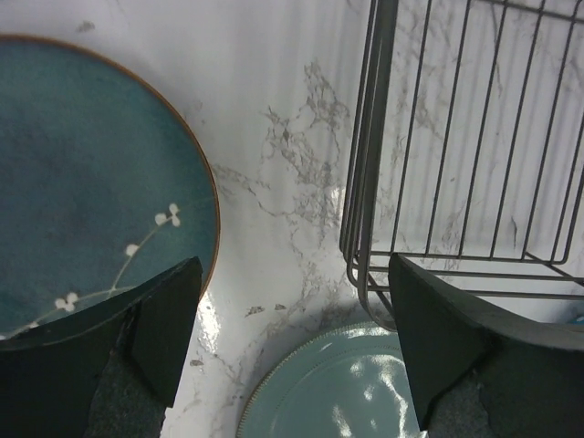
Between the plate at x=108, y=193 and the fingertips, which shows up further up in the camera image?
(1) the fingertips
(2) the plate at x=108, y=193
(2)
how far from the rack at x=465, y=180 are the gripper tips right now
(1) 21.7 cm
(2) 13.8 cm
(1)
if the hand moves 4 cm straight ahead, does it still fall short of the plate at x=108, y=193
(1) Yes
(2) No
(1)
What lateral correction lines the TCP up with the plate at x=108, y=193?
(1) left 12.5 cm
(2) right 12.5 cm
(1)
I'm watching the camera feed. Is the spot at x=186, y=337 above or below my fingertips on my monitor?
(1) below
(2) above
(1)
